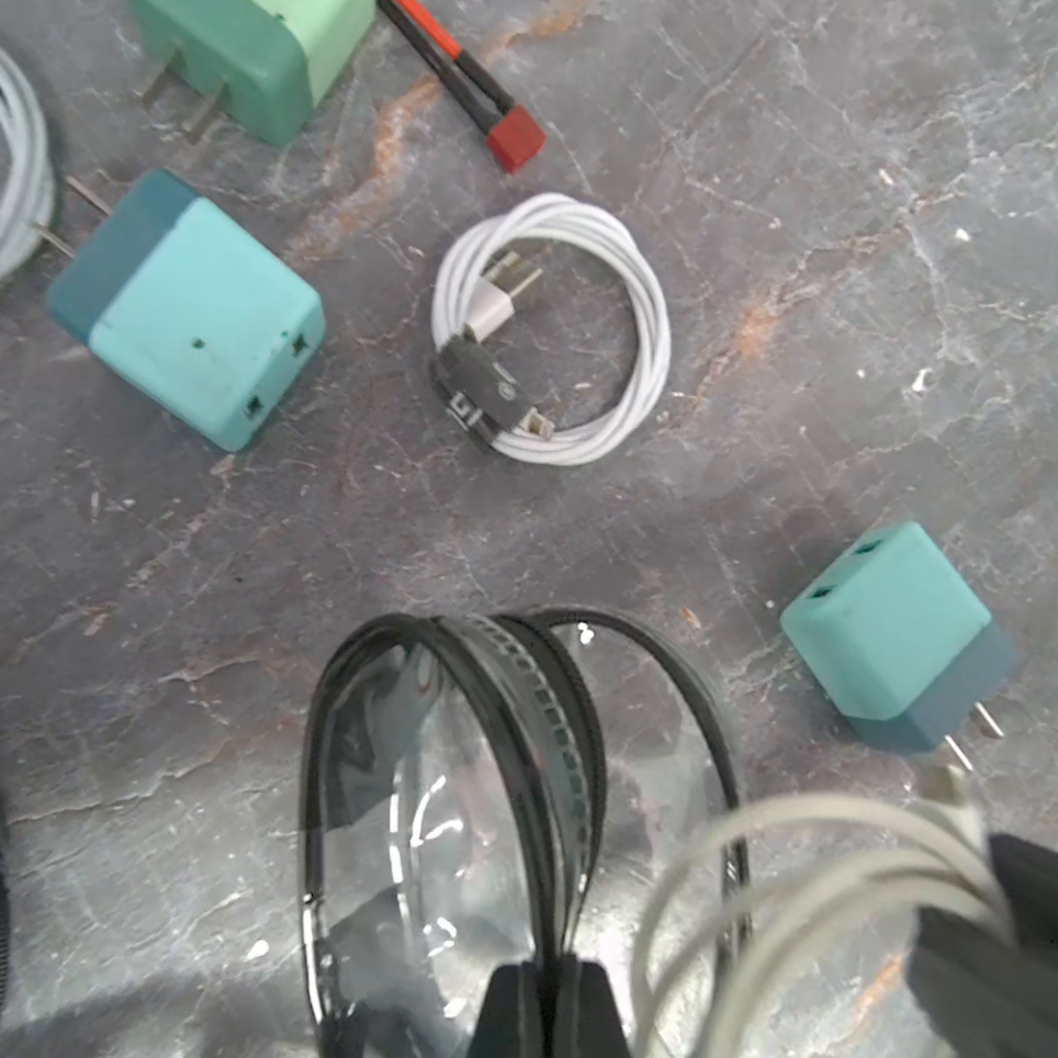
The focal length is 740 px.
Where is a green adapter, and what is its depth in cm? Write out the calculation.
Position in the image: (256, 24)
Opposite edges: (146, 49), (356, 49)
Size in pixels = 356 - 146 = 210 px
True size ≈ 5.1 cm
Depth = focal length × true size / size in pixels = 740 × 5.1 / 210 = 18.0 cm
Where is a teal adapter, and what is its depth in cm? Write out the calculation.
Position in the image: (182, 303)
Opposite edges: (133, 384), (248, 234)
Size in pixels = √((248 - 133)² + (384 - 234)²) = 189 px
True size ≈ 4.1 cm
Depth = focal length × true size / size in pixels = 740 × 4.1 / 189 = 16.1 cm
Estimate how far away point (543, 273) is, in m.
0.21
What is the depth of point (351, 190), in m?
0.20
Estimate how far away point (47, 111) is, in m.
0.18
